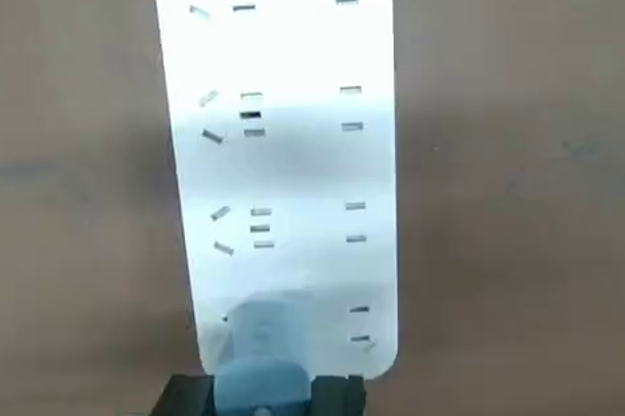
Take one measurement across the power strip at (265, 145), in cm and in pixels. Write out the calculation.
True size ≈ 8.0 cm
Edges: (174, 148), (393, 143)
Size in the image = √((393 - 174)² + (148 - 143)²) = 219 px
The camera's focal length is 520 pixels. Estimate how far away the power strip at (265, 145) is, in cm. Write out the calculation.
Distance from the camera = focal length × true size / size in the image = 520 × 8.0 / 219 = 19.0 cm
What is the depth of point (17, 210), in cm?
21.3
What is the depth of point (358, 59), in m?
0.180
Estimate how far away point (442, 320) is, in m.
0.230
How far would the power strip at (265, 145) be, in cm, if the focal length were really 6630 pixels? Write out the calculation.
Distance from the camera = focal length × true size / size in the image = 6630 × 8.0 / 219 = 242.2 cm
